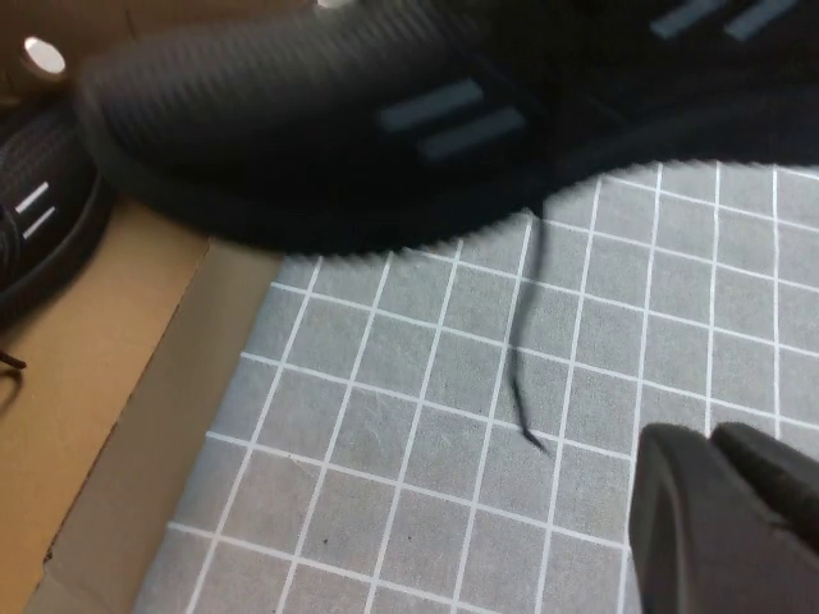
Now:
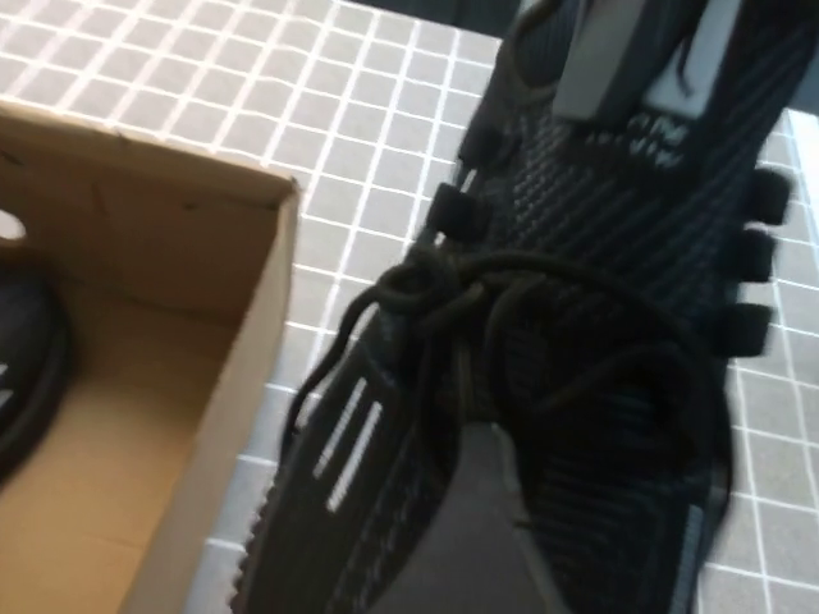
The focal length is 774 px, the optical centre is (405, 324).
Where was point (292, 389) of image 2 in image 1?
hidden
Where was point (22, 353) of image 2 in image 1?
[62, 175]
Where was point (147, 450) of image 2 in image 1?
[182, 273]
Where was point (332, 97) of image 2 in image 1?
out of view
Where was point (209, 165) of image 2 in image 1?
out of view
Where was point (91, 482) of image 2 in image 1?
[131, 299]
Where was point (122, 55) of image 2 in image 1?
out of view
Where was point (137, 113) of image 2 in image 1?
out of view
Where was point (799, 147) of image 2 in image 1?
out of view
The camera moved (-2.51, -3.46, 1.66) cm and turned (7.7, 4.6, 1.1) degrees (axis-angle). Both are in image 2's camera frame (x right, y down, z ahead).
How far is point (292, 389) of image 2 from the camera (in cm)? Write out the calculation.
Same point in image 1: hidden, so can't triangulate
Depth ≈ 45.6 cm
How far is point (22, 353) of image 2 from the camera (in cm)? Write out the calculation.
Same point in image 1: (62, 175)
Lens distortion: small
Without the rotation = (62, 175) rotated by (-7.7, -4.6, -1.1) degrees = (-11, 284)
Disparity in y = 284 - 353 = -69 px
Pixels from centre = 284 - 324 = -40 px
Depth = (focal length * move down - pixels from centre * move ahead) / disparity = (774 * (-3.46) - (-40) * 1.66) / (-69) = (-2678.04 - (-66.4)) / (-69) = -2611.64 / (-69) = 37.8 cm
